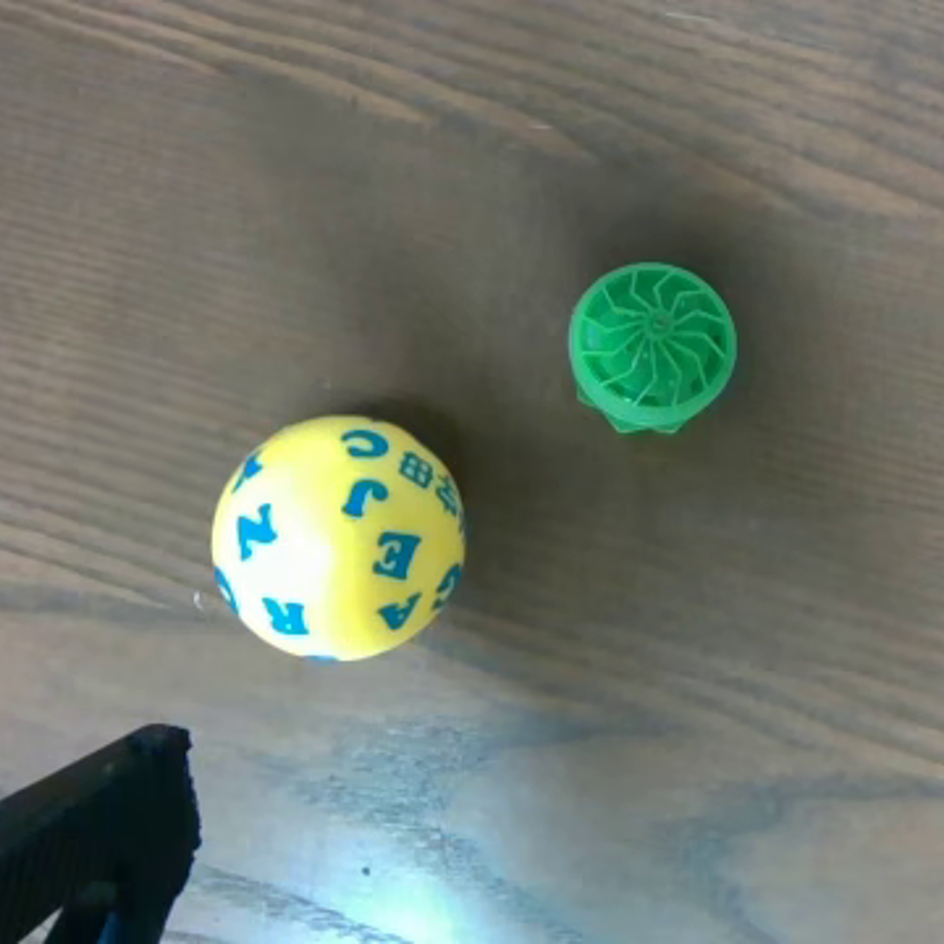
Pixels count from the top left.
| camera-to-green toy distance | 257 millimeters |
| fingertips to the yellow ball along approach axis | 108 millimeters |
